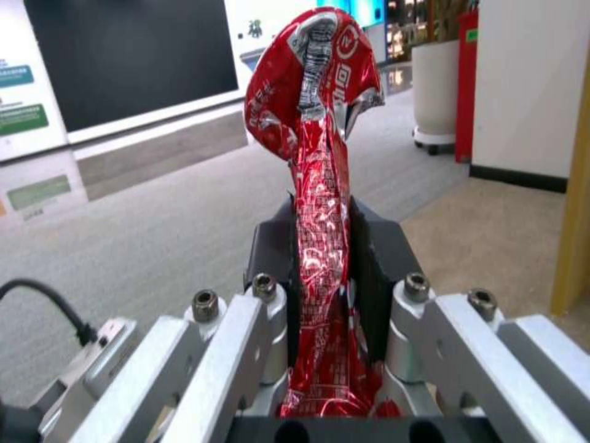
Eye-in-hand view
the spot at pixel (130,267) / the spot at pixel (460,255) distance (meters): 1.38
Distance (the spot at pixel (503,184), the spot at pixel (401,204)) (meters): 0.46
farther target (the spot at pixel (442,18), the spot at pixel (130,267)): spot at pixel (442,18)
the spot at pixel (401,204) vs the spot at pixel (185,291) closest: spot at pixel (185,291)
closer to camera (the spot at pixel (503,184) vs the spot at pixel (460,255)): spot at pixel (460,255)
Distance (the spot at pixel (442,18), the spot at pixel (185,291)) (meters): 1.75
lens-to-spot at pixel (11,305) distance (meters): 1.28
